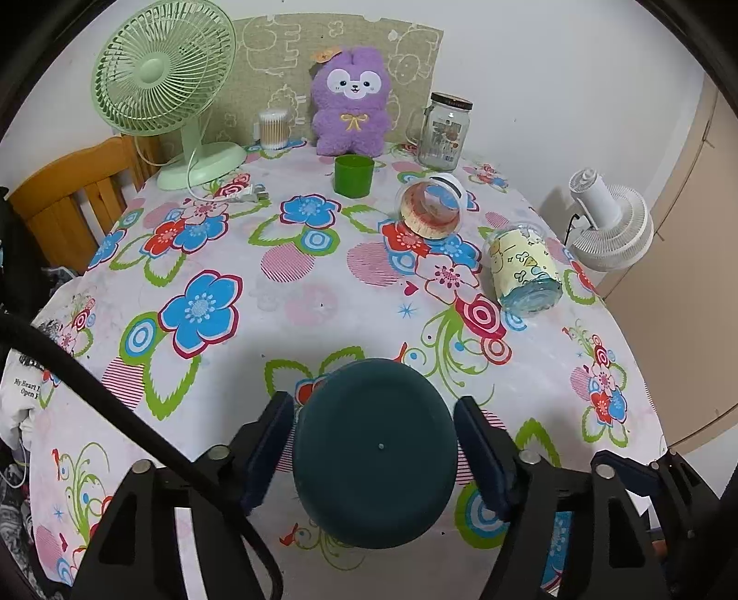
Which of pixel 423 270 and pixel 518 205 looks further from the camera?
pixel 518 205

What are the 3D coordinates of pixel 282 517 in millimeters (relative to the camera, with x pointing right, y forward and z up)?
(-55, 132, -133)

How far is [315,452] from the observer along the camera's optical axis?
0.072 m

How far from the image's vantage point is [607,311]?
0.969ft

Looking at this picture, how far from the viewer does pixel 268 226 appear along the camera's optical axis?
0.309 metres

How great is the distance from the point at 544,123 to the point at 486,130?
179mm

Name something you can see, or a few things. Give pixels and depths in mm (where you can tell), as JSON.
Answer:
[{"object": "plush toy", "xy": [351, 101], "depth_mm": 394}, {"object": "yellow-patterned glass", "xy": [523, 265]}, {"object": "dark teal cup", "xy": [376, 452], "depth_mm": 75}, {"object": "table", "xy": [323, 295], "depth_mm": 250}, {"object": "green cup", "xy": [353, 174], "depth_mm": 341}, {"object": "white cup", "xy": [431, 207], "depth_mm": 337}]

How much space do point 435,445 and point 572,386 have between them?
22.6 centimetres

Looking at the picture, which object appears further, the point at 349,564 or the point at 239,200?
the point at 239,200

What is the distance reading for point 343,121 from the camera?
0.414m

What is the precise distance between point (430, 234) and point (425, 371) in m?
0.178

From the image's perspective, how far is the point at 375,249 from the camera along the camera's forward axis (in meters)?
0.299

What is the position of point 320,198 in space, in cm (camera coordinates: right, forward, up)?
(-6.4, 35.8, 13.5)

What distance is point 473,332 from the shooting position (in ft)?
0.792

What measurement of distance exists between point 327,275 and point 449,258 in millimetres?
137

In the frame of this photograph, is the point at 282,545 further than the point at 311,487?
Yes

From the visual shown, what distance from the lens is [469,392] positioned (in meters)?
0.204

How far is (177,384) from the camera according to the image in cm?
17.9
